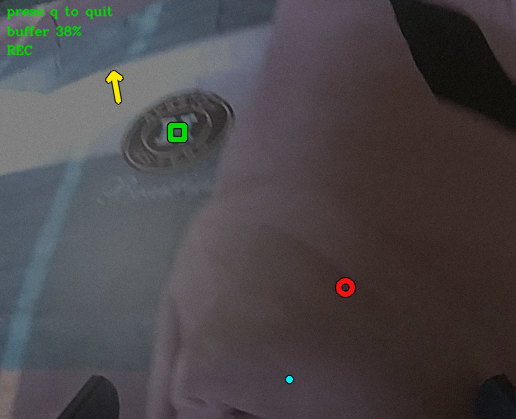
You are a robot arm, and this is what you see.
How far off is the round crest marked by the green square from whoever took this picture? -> Somewhere near 30 centimeters.
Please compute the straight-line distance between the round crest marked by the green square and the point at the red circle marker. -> I'd say 21 centimeters.
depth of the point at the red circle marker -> About 13 centimeters.
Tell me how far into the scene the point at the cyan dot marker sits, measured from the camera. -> About 12 centimeters from the camera.
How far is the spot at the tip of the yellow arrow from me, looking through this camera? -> The depth is 32 centimeters.
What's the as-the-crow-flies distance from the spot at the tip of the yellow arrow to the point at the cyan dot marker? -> Best guess: 29 centimeters.
